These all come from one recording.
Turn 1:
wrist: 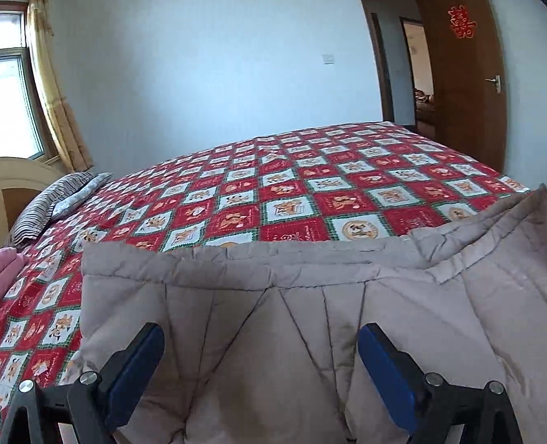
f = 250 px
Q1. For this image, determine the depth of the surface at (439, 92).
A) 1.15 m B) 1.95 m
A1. B

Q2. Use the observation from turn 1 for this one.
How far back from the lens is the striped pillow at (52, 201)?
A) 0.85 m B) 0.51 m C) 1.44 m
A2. A

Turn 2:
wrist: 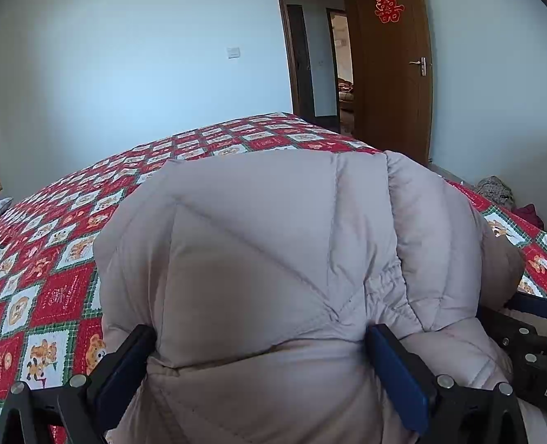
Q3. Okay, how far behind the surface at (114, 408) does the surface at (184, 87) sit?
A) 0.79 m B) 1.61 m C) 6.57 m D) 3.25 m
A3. B

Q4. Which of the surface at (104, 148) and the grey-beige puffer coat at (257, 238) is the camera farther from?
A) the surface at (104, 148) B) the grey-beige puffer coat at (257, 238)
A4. A

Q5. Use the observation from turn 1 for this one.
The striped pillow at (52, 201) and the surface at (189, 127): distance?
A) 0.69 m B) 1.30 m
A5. B

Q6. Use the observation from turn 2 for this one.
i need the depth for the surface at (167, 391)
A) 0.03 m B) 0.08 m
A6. B

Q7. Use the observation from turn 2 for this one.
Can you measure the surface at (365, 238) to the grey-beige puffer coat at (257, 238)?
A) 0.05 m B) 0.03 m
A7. A

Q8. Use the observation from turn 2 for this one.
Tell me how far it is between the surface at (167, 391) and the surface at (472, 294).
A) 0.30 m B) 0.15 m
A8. B

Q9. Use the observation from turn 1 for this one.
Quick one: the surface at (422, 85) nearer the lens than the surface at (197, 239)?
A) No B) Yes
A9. A

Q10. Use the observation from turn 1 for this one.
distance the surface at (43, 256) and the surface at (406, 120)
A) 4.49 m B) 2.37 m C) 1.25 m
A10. A

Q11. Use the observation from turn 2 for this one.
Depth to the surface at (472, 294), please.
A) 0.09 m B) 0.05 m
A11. A

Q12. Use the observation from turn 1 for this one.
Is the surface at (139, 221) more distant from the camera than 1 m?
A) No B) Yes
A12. A

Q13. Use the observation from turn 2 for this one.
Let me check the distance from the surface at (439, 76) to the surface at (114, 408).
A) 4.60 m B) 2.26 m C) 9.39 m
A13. B

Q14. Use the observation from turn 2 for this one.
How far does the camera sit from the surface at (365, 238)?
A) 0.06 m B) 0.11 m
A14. B

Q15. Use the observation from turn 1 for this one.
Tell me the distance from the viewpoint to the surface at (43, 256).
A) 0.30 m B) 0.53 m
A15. B

